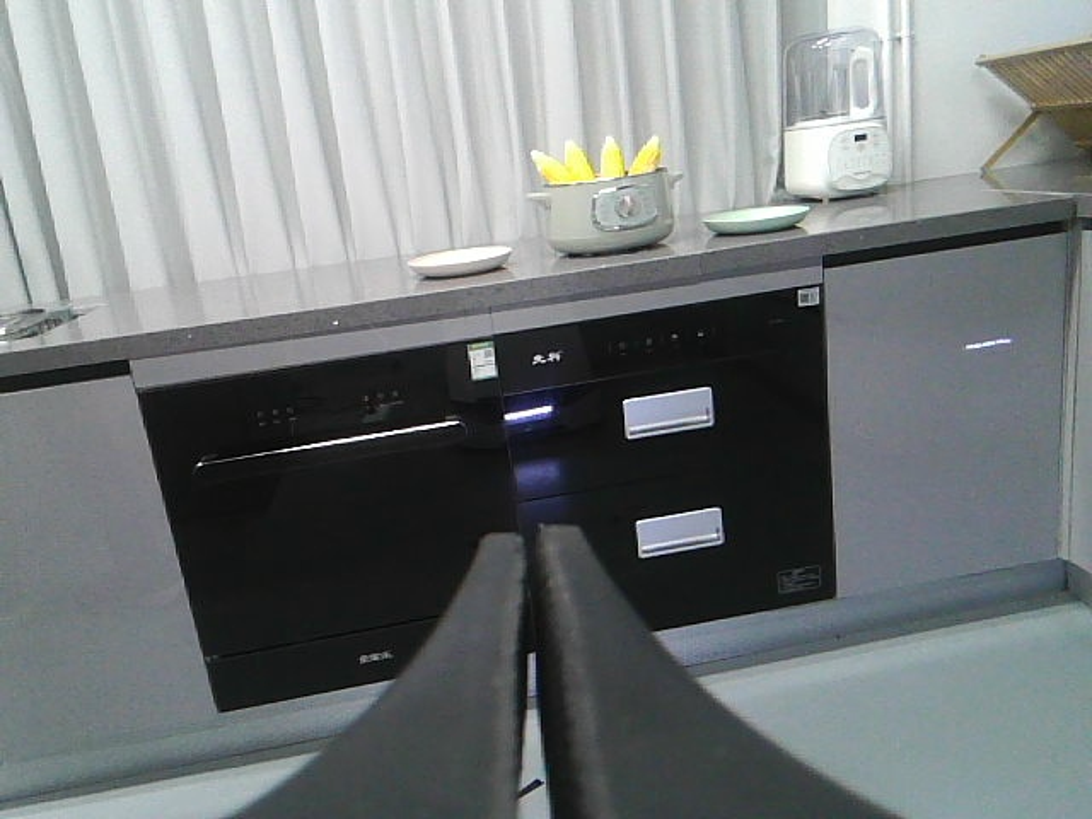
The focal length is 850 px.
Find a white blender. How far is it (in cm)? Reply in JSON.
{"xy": [835, 115], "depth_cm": 194.3}
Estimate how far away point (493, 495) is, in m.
1.515
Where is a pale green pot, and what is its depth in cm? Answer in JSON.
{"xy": [608, 212], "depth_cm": 150.3}
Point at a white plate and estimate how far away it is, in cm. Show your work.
Position in the image: (458, 261)
Opposite edges: (408, 268), (508, 257)
Apparent size = √((508 − 408)² + (268 − 257)²) = 101 px
Actual size ≈ 18.3 cm
Depth = focal length × actual size ÷ apparent size = 850 × 18.3 ÷ 101 = 154.0 cm
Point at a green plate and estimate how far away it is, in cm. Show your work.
Position in the image: (756, 219)
Opposite edges: (705, 226), (807, 214)
Apparent size = √((807 − 705)² + (226 − 214)²) = 103 px
Actual size ≈ 18.2 cm
Depth = focal length × actual size ÷ apparent size = 850 × 18.2 ÷ 103 = 150.2 cm
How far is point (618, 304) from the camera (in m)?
1.464
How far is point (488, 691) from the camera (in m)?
0.078
